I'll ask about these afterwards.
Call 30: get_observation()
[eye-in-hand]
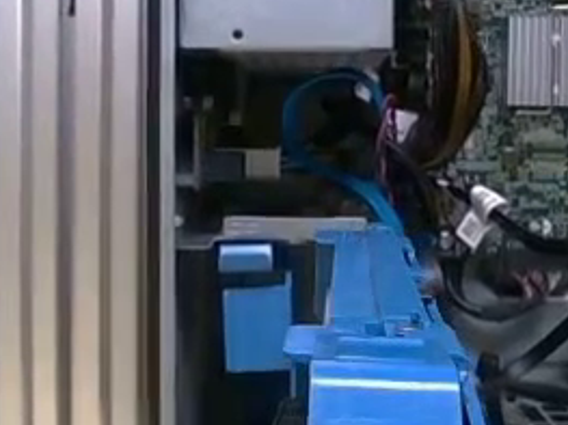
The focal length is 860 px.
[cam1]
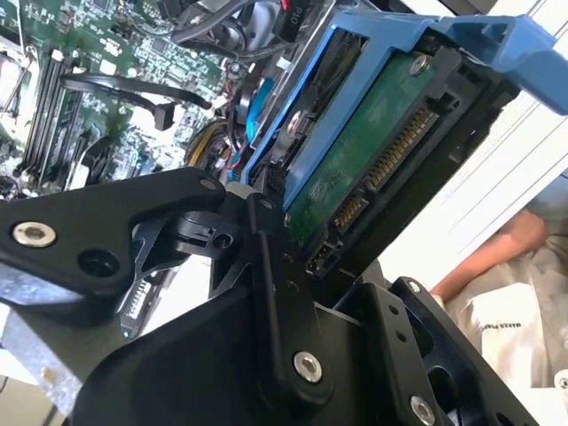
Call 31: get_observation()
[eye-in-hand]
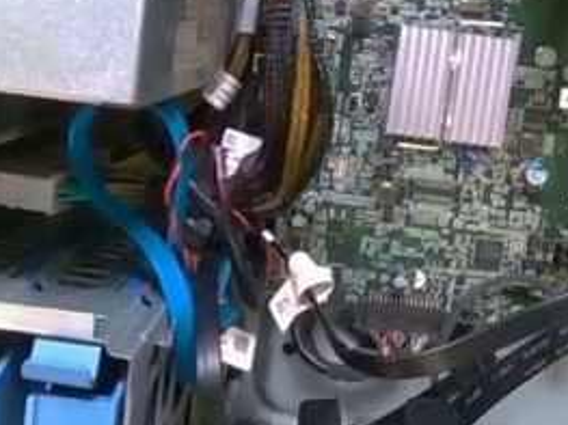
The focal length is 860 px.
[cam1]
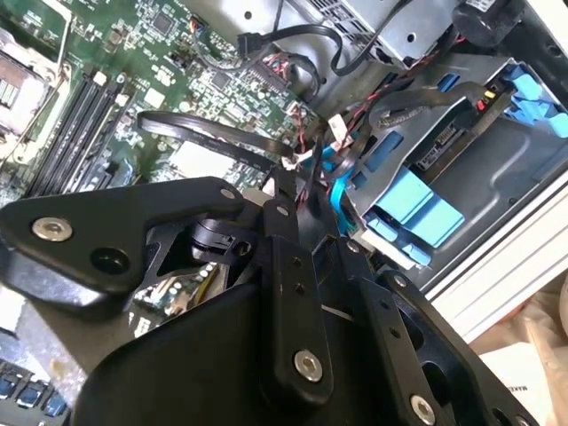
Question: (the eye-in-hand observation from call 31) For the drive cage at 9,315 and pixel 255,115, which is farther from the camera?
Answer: pixel 255,115

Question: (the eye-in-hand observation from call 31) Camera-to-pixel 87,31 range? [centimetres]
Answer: 18

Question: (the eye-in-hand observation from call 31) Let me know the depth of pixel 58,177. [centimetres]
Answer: 25

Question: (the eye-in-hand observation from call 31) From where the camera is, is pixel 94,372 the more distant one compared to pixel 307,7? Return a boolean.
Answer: false

